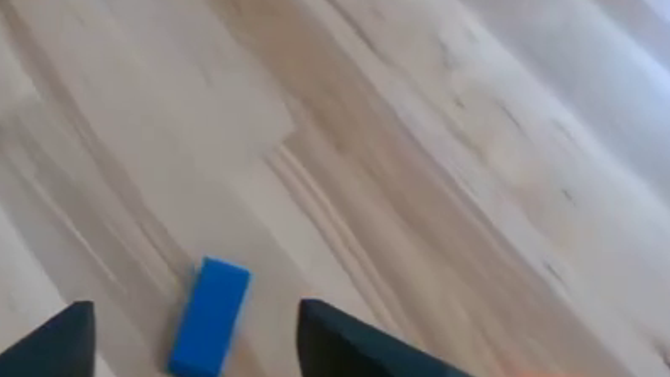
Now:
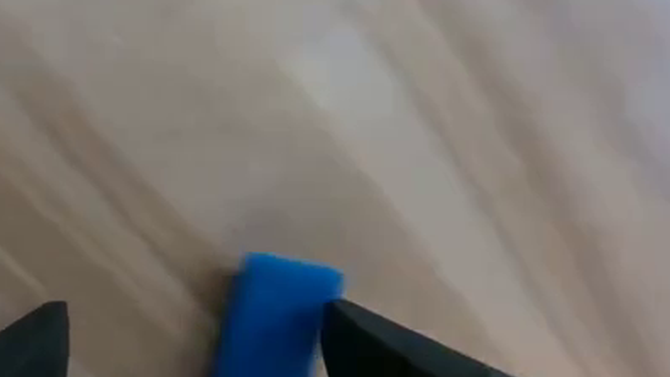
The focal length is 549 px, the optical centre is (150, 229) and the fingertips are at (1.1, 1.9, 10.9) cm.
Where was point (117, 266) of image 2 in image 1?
[142, 259]
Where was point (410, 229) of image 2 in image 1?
[288, 253]
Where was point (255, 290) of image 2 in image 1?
[207, 276]
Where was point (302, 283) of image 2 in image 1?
[230, 274]
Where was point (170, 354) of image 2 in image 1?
[162, 305]
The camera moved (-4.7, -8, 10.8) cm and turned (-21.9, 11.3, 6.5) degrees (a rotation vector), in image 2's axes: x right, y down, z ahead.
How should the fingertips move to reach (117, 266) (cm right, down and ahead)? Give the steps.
Match in image 1: (142, 259)
Lens distortion: small
Without the rotation = (142, 259) rotated by (21.9, -11.3, -6.5) degrees = (18, 48)
Shift in y = 48 - 266 = -218 px
Pixels from centre = 48 - 229 = -181 px
Depth = (focal length * move down - pixels from centre * move ahead) / shift = (549 * (-8) - (-181) * 10.8) / (-218) = (-4392 - (-1954.8)) / (-218) = -2437.2 / (-218) = 11.2 cm
Right of the camera = (x - centre x) * depth / focal length = (117 - 150) * 11.2 / 549 = -0.7 cm
Down from the camera = (y - centre y) * depth / focal length = (266 - 229) * 11.2 / 549 = 0.8 cm
Offset = (right, down, depth) - fingertips = (-0.7, 0.8, 11.2) - (1.1, 1.9, 10.9) = (-1.8, -1.1, 0.3) cm
Between the fingers? maybe
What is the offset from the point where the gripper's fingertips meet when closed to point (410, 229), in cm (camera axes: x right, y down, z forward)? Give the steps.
Match in image 1: (288, 253)
Lens distortion: small
Without the rotation = (288, 253) rotated by (21.9, -11.3, -6.5) degrees = (170, 28)
Shift in x = 170 - 410 = -240 px
Pixels from centre = 170 - 150 = 20 px
Depth = (focal length * move right - pixels from centre * move ahead) / shift = (549 * (-4.7) - 20 * 10.8) / (-240) = (-2580.3 - 216) / (-240) = -2796.3 / (-240) = 11.7 cm
Right of the camera = (x - centre x) * depth / focal length = (410 - 150) * 11.7 / 549 = 5.5 cm
Down from the camera = (y - centre y) * depth / focal length = (229 - 229) * 11.7 / 549 = 0.0 cm
Offset = (right, down, depth) - fingertips = (5.5, 0.0, 11.7) - (1.1, 1.9, 10.9) = (4.4, -1.9, 0.8) cm
Between the fingers? maybe
